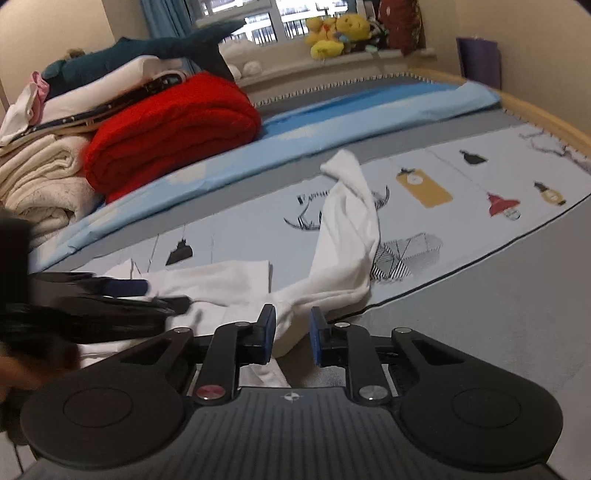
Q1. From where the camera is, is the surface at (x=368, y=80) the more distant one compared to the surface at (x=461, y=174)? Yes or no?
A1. yes

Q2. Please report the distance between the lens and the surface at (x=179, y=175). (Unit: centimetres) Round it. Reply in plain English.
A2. Roughly 69 cm.

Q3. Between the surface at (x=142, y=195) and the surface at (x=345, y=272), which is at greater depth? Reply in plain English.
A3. The surface at (x=142, y=195), I'd say.

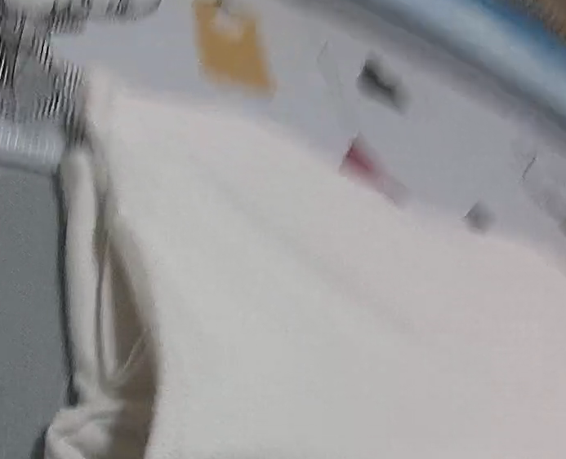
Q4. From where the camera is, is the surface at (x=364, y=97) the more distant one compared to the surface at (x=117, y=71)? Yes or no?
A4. yes

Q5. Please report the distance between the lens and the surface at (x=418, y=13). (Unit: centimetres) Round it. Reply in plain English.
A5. Roughly 76 cm.

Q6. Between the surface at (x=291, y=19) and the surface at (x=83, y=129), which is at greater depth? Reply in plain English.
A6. The surface at (x=291, y=19), I'd say.

